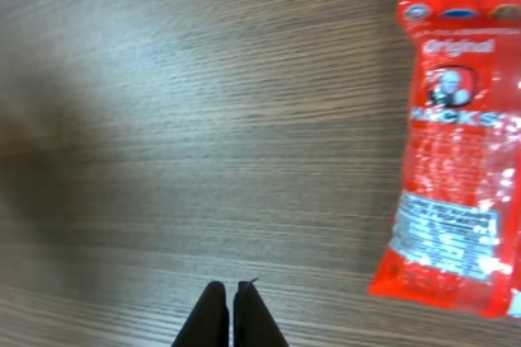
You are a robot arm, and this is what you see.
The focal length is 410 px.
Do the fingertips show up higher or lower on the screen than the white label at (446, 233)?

In the camera image, the fingertips appear lower than the white label at (446, 233).

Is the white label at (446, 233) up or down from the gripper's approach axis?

Move down.

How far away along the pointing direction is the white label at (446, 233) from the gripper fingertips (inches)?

I'd say 2.7in.

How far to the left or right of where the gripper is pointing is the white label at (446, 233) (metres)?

I'd say 0.089m to the right.

